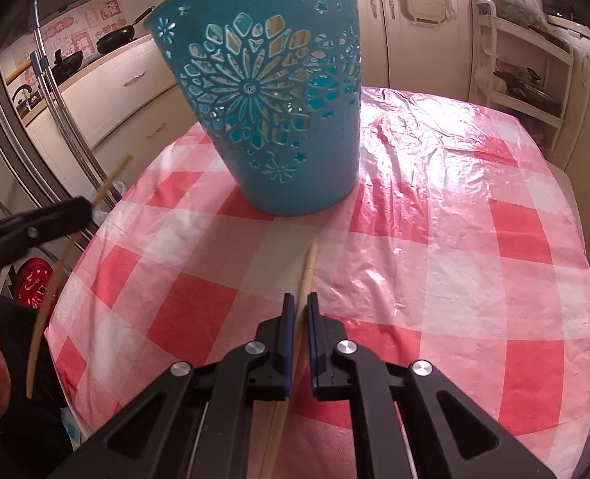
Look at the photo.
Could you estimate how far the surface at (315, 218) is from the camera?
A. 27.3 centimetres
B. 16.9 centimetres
B
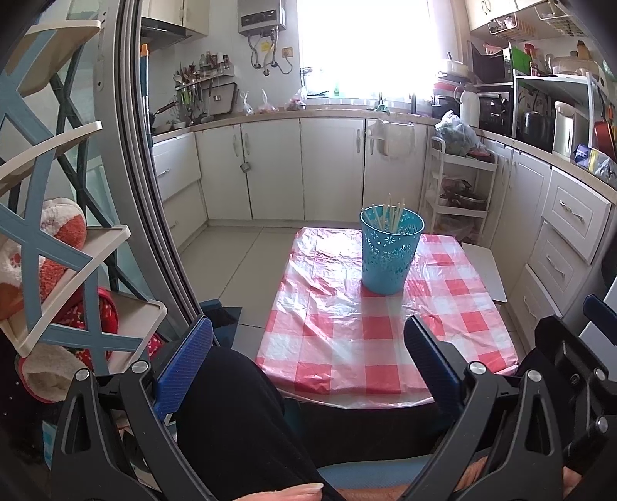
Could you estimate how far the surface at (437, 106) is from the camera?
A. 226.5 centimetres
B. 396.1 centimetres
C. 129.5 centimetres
C
